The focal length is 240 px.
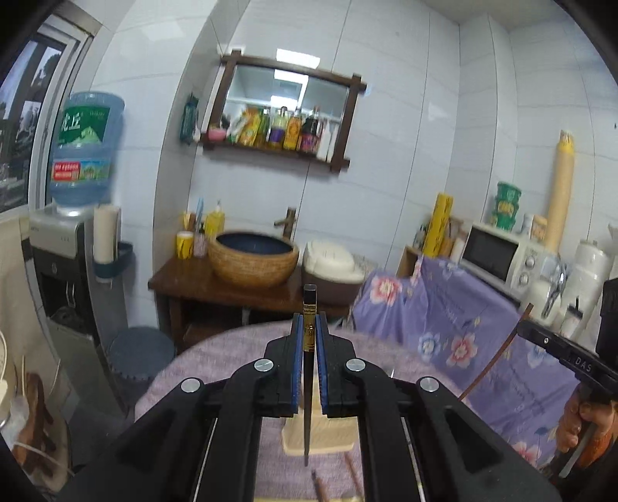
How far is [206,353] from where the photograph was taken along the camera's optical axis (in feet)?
1.634

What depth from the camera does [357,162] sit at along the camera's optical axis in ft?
3.832

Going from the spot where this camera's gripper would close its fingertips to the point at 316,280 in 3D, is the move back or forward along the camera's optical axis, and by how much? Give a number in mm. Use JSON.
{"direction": "forward", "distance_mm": 700}

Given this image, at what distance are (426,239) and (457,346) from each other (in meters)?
0.625

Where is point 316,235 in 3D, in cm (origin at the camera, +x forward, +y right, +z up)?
(126.8, 3.5, 12.6)

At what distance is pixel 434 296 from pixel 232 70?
1.528m

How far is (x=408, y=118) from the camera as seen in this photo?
3.660 feet

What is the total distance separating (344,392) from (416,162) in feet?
4.724

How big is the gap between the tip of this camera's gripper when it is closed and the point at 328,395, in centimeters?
6.5

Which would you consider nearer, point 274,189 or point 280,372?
point 280,372

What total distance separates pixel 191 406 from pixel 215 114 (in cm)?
123.8

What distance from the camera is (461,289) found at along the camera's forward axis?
89.7 cm

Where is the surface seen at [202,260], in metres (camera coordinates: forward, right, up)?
(1.010, -0.489, -0.007)

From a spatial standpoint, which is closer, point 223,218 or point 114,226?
point 114,226

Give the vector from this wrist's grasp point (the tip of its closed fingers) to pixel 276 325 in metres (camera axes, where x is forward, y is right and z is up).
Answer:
(0.551, -0.099, -0.163)

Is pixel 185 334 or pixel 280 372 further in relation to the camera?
pixel 185 334

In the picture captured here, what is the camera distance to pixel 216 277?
0.891m

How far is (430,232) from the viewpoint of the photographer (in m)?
1.174

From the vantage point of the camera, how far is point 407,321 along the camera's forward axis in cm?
90.7

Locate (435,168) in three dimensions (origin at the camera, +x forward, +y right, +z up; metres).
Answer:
(1.243, 0.776, 0.561)

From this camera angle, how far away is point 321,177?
1.168 m

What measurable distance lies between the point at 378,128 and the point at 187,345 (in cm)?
142.5

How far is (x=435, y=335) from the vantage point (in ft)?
3.127

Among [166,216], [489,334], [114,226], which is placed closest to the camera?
[114,226]

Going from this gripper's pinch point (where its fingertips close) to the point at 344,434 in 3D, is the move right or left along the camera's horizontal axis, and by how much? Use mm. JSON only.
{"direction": "right", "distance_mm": 57}

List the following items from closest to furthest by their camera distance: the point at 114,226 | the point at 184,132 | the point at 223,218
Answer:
the point at 114,226 < the point at 184,132 < the point at 223,218

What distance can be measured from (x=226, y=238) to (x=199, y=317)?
0.396 metres
